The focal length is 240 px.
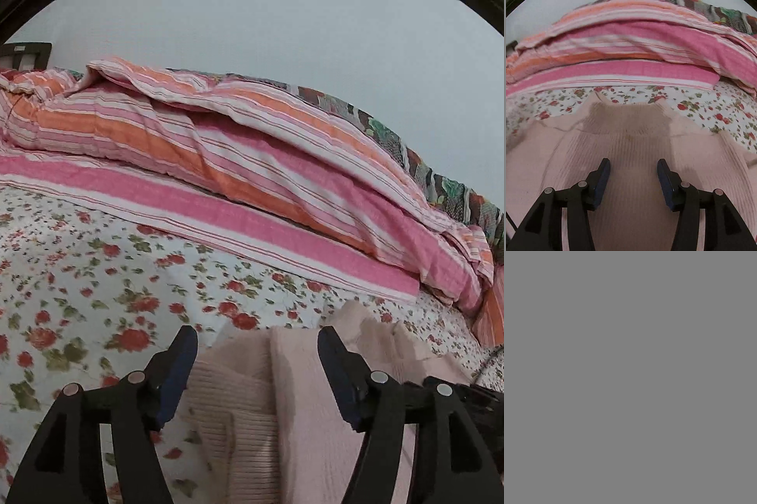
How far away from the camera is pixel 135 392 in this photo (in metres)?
0.062

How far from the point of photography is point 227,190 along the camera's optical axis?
0.348 m

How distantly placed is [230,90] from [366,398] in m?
0.400

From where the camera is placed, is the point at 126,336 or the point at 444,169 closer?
the point at 126,336

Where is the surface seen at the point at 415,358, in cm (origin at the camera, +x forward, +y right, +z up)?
(22.5, 20.5, -12.9)

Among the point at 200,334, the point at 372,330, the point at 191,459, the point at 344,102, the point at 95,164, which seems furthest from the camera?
the point at 344,102

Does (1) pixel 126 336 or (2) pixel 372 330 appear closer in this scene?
(1) pixel 126 336

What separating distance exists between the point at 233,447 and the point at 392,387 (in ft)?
0.292

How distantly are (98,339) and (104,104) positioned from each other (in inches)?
14.01

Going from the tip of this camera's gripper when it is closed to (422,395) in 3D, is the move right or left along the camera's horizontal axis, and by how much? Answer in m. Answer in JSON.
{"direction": "right", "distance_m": 0.059}

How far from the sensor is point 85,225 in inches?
8.95

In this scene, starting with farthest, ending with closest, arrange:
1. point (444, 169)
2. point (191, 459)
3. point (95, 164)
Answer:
point (444, 169) > point (95, 164) > point (191, 459)

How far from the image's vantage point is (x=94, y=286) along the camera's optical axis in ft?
0.565

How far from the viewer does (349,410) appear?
6.5cm

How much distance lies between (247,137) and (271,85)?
141 millimetres

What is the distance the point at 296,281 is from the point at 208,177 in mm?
194

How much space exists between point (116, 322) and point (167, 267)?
0.085 meters

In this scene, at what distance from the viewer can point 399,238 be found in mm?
373

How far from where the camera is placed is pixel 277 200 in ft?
1.162

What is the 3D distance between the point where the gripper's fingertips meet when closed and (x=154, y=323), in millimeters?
91

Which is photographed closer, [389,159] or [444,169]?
[389,159]

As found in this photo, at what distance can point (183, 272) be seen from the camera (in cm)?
23.6

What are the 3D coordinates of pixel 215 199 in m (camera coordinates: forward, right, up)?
(0.364, -0.056, 0.082)

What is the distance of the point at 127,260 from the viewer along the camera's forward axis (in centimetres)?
21.4

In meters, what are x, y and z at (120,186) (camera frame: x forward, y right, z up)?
(0.304, -0.191, 0.099)

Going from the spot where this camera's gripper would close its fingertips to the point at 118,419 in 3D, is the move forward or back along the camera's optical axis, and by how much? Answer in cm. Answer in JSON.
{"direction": "back", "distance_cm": 7.9}

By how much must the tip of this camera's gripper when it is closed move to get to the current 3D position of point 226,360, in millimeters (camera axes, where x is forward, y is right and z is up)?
(35, -22, -34)
